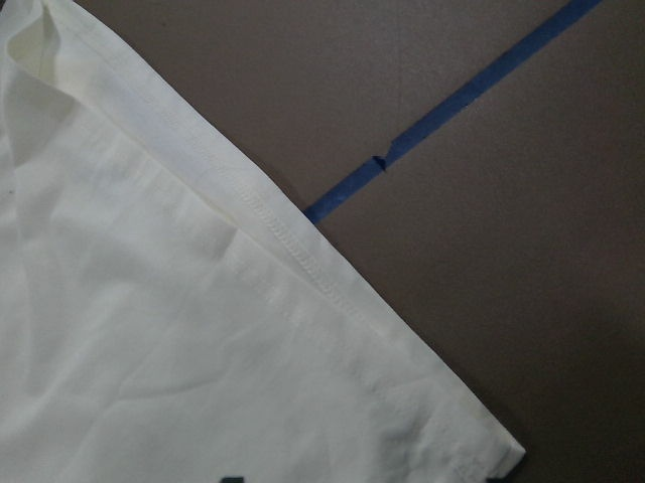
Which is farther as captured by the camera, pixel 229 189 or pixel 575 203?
pixel 229 189

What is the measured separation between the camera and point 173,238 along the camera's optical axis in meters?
0.264

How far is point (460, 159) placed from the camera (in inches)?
8.64

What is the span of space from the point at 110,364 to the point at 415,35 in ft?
0.794

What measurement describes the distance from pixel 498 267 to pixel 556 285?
0.077 ft

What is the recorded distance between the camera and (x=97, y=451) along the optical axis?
24.2 centimetres

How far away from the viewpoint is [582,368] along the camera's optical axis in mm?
180

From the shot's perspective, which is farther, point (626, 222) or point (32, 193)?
point (32, 193)

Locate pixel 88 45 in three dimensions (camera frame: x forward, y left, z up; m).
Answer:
(0.340, 0.172, 0.142)

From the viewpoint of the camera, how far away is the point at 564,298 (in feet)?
0.618

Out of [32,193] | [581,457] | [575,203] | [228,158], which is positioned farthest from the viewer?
[32,193]

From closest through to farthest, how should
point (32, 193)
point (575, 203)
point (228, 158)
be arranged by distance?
point (575, 203)
point (228, 158)
point (32, 193)

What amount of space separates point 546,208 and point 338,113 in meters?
0.116

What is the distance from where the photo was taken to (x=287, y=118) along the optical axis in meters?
0.262

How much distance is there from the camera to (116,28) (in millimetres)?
337

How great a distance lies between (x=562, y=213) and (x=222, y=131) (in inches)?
7.40

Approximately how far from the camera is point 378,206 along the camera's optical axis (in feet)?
0.748

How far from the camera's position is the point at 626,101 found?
19.9 centimetres

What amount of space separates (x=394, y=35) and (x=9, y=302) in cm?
28.9

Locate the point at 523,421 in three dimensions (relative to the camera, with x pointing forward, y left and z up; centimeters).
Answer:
(18.3, -7.8, -7.1)

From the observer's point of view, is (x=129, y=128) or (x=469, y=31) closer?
(x=469, y=31)

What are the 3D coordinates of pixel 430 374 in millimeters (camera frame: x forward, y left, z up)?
(197, -45, -57)

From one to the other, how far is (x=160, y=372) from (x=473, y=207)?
17.7cm
